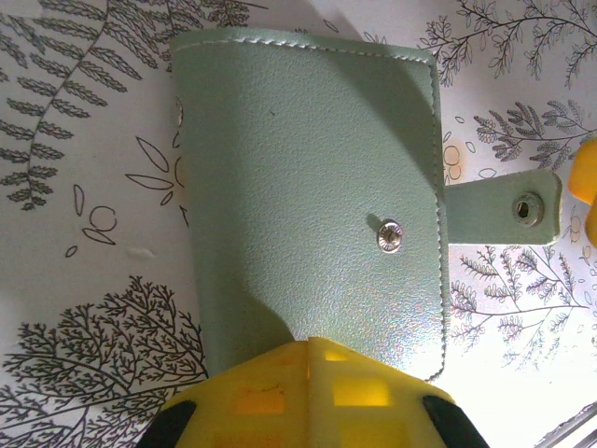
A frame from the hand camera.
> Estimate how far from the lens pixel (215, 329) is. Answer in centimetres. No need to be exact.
About 9cm.
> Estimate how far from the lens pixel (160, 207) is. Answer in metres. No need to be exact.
About 0.09m.
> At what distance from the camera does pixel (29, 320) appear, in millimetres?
About 79mm.
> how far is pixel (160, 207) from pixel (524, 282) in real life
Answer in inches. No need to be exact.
About 6in.
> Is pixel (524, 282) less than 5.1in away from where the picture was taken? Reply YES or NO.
NO.
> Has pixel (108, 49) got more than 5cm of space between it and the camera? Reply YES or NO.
YES.
